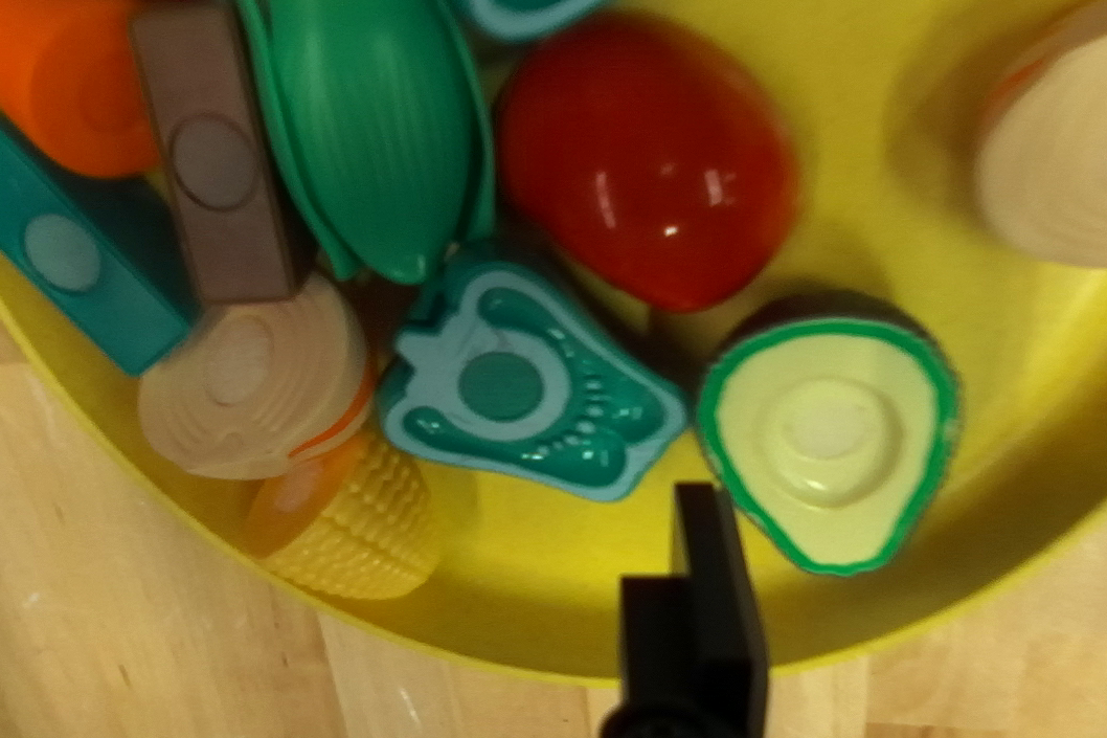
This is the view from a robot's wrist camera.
Which lies at a shorter distance from the camera: the shiny red egg-shaped tomato or the glossy yellow plate?
1: the shiny red egg-shaped tomato
2: the glossy yellow plate

1

how wide the shiny red egg-shaped tomato is?
1: 6 cm
2: 26 cm
3: 3 cm
4: 12 cm

1

In this picture, how far from the camera is the orange carrot?
1: 19 cm
2: 13 cm

1

Find which of the smooth green husk and the teal pepper slice lies farther from the camera.
1: the teal pepper slice
2: the smooth green husk

1

